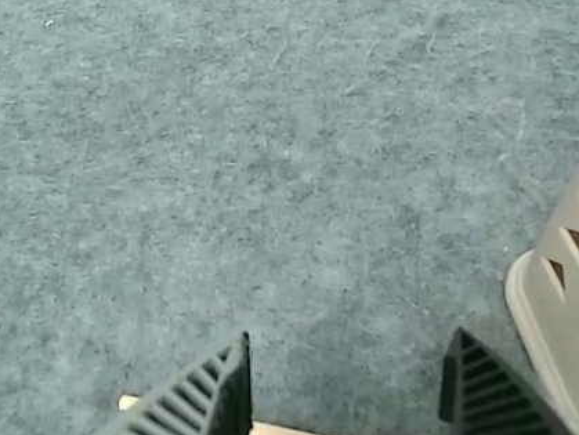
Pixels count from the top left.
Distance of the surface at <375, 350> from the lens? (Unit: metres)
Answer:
0.185 m
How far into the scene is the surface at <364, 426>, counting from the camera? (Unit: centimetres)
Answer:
17.6 cm
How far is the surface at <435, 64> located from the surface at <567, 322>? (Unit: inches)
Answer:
4.4 in
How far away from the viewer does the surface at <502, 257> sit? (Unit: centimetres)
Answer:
19.9 cm
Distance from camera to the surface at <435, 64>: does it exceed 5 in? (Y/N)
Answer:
Y
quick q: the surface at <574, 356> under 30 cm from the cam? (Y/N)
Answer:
Y
